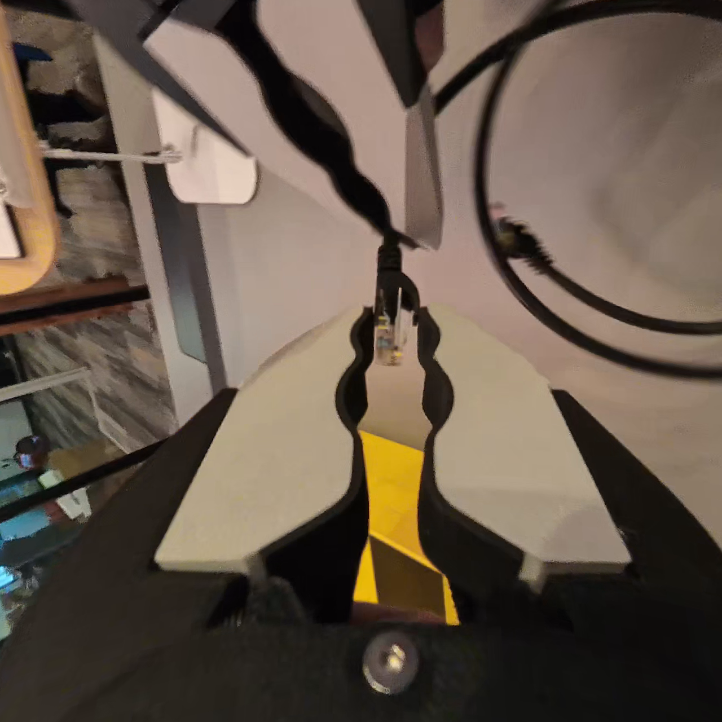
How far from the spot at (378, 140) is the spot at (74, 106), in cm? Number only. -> 260.6
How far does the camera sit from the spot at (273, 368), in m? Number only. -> 0.102
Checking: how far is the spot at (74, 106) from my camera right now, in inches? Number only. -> 83.3
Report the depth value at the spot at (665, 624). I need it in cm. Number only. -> 5.4
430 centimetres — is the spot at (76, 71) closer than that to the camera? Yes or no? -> Yes
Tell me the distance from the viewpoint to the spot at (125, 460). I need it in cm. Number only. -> 180.3
